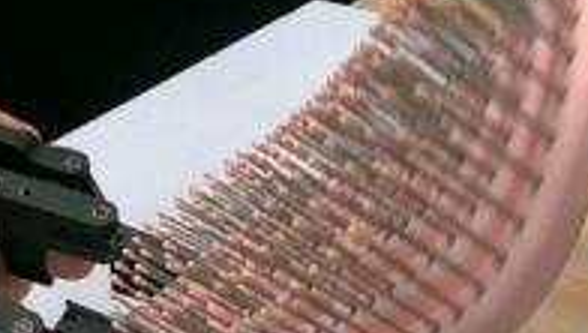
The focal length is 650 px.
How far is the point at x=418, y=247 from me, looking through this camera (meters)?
0.088 m from the camera.

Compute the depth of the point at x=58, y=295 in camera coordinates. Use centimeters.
36.7 cm.

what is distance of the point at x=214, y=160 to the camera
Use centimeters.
About 44.7 cm.

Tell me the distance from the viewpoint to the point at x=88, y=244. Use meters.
About 0.193 m from the camera.

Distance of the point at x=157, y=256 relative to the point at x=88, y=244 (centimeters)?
roughly 3.1 cm

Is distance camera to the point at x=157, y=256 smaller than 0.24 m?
yes

